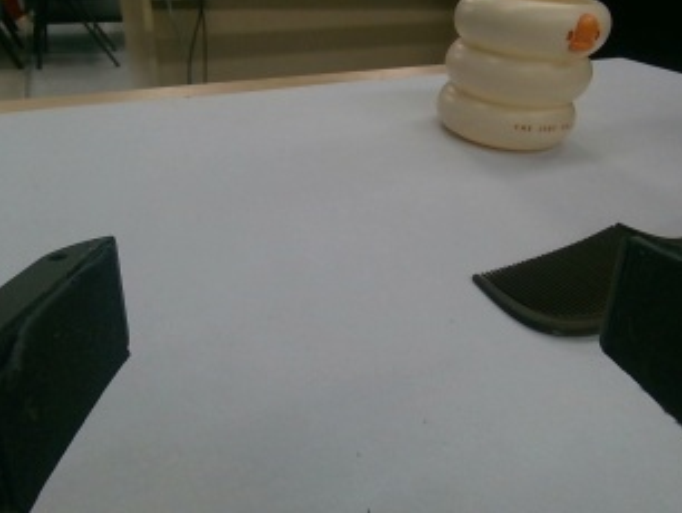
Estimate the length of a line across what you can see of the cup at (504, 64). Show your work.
Real span ~ 9.7 cm
Edge pixels: (448, 53), (588, 81)
Span in the image = sqrt((588 - 448)**2 + (81 - 53)**2) = 143 px
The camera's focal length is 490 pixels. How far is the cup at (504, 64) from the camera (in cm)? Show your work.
Distance from the camera = focal length * real span / span in the image = 490 * 9.7 / 143 = 33.2 cm
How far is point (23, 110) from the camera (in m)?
0.411
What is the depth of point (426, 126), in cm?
39.7
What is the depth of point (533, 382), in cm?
17.9
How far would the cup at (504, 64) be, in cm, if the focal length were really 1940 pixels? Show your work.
Distance from the camera = focal length * real span / span in the image = 1940 * 9.7 / 143 = 131.6 cm
